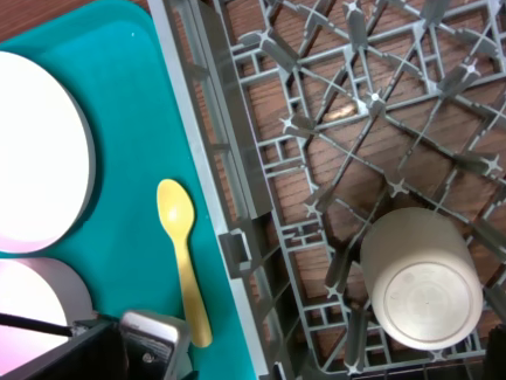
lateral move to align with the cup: Right by 6.0 cm
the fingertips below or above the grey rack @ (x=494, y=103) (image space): Below
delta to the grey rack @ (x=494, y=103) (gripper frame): Right by 13.9 cm, up by 2.4 cm, forward by 21.2 cm
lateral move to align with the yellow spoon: Left by 11.2 cm
